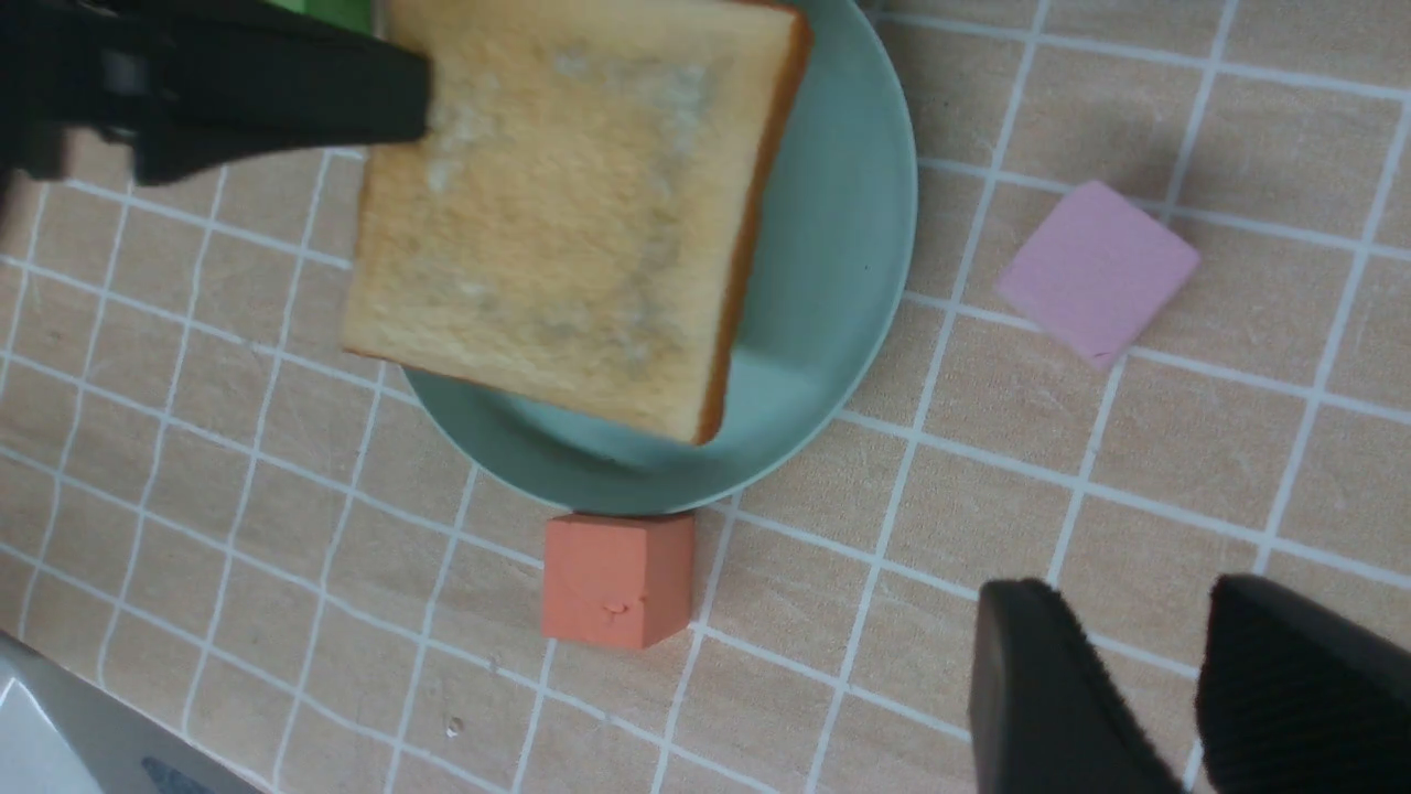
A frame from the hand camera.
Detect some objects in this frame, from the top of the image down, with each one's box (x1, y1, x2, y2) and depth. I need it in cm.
- teal plate: [407, 0, 917, 515], 30.5 cm
- pink block: [997, 181, 1200, 371], 24.8 cm
- orange block: [541, 514, 694, 650], 29.4 cm
- silver metal object: [0, 632, 259, 794], 42.3 cm

